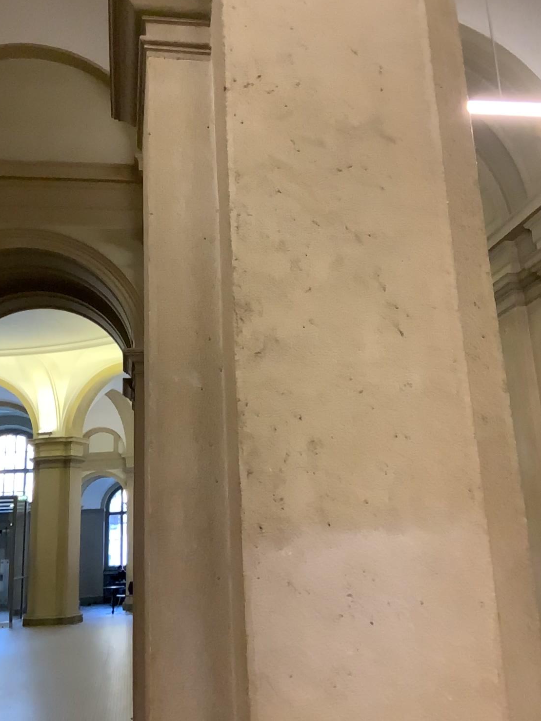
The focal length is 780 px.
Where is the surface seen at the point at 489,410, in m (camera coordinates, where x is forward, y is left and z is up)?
(1.96, -0.54, -0.12)

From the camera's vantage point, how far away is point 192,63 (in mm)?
2050

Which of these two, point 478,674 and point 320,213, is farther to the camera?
point 320,213

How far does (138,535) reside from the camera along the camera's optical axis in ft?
5.81

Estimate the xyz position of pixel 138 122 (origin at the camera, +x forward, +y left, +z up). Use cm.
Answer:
(199, 34, 62)

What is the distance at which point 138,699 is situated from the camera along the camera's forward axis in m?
1.75

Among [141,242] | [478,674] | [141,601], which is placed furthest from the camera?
[141,242]

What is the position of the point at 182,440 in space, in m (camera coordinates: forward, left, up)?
(1.83, 0.21, -0.19)

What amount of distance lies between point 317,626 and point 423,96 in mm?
1280

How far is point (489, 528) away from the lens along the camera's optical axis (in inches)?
70.4

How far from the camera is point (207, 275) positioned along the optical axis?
1.95 meters

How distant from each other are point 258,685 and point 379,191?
1.11m

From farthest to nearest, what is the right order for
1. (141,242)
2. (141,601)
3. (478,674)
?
(141,242)
(141,601)
(478,674)

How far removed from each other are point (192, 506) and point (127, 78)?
1111 millimetres

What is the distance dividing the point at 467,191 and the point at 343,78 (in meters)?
0.45

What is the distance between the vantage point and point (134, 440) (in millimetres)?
1824

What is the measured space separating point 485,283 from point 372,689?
1065mm

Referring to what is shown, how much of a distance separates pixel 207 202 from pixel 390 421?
2.42ft

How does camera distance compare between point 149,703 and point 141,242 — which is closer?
point 149,703

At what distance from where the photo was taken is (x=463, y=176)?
2034 mm

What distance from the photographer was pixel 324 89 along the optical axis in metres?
1.89

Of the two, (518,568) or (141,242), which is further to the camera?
(141,242)

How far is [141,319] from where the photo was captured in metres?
1.88
